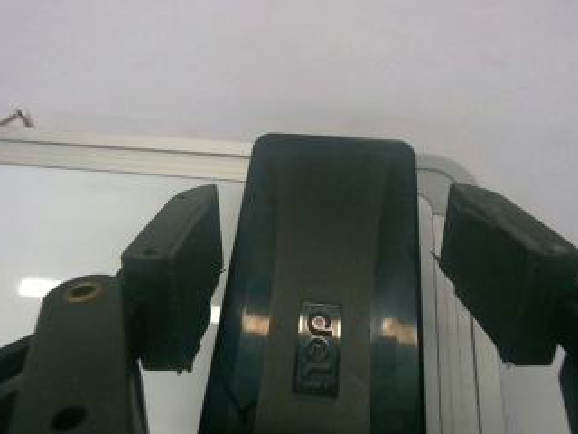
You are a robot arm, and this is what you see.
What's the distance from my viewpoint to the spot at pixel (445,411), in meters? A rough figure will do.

0.11 meters.

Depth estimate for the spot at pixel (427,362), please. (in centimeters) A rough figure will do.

11 centimeters or so.

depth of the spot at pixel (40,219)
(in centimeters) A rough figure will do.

Around 15 centimeters.

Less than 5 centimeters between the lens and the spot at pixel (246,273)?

No.

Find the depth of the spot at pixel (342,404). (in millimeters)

That's 86 millimeters.

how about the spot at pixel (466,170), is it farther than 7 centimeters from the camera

Yes.

